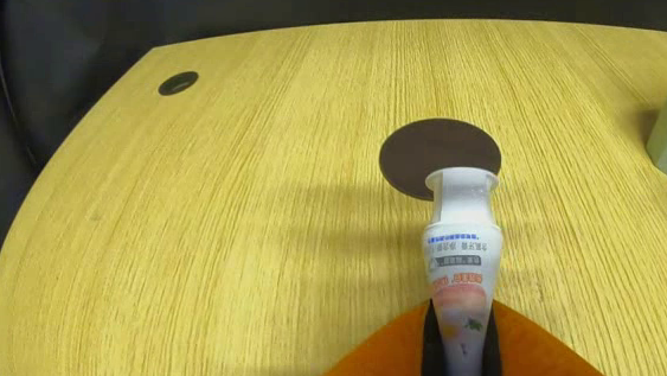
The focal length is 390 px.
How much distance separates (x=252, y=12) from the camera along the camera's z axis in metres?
0.550

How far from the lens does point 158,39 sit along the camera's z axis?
625 millimetres

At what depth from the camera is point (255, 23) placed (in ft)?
1.857

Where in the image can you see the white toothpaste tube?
[461,257]

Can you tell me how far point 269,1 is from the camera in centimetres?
53.0
